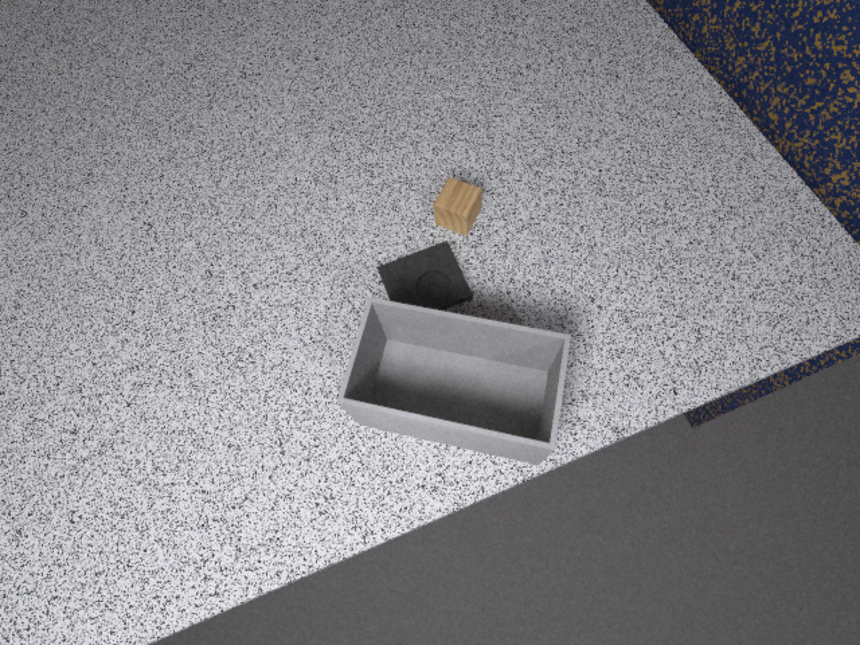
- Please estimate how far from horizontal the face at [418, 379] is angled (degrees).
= 0
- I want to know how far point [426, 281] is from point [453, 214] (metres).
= 0.06
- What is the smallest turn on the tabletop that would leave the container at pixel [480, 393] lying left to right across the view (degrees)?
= 13
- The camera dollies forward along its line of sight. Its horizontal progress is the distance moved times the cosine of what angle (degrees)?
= 67
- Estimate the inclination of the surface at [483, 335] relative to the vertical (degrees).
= 0
